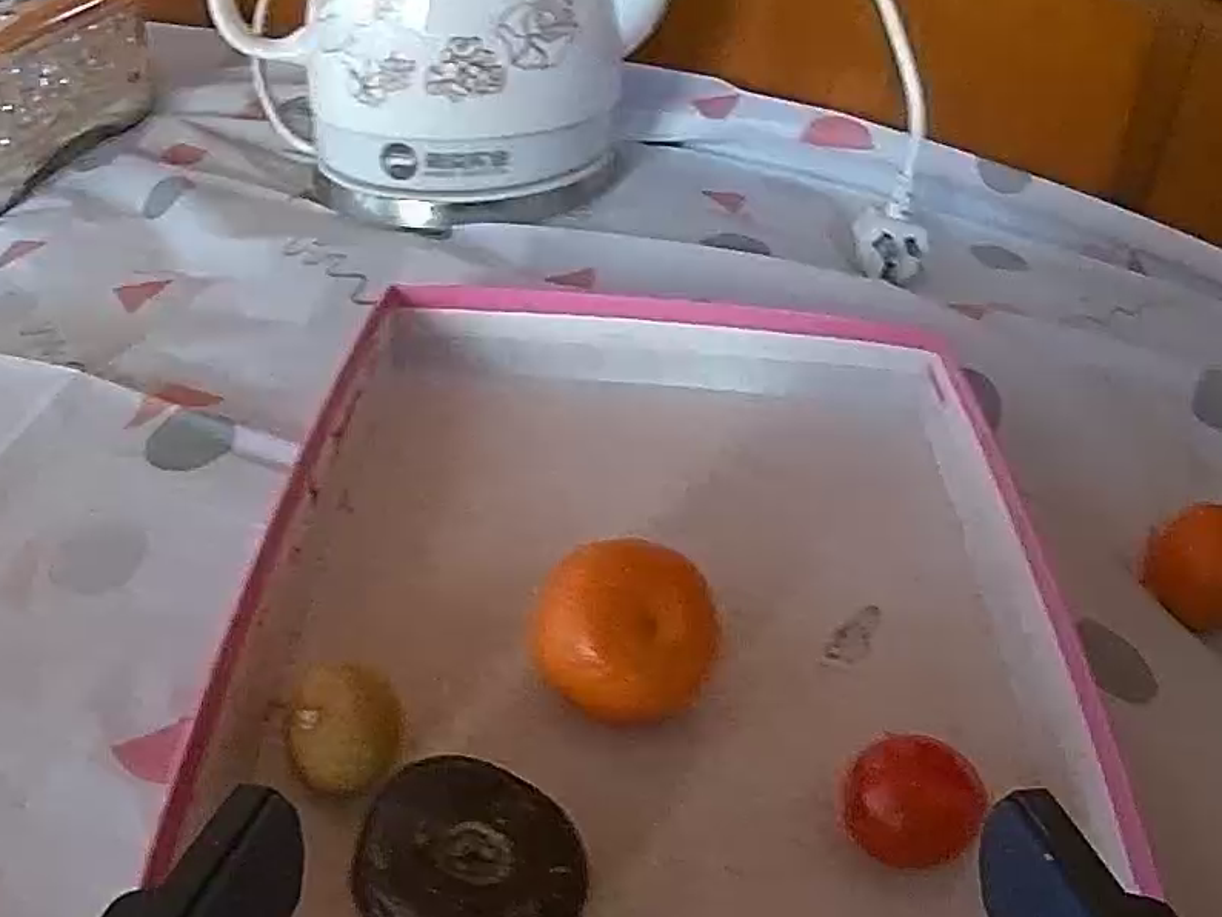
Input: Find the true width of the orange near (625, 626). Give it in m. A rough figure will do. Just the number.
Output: 0.04
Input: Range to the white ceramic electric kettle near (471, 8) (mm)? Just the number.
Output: 334
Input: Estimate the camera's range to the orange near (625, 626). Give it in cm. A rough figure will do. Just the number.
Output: 19
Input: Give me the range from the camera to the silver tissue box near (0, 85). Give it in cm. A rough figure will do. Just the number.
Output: 37
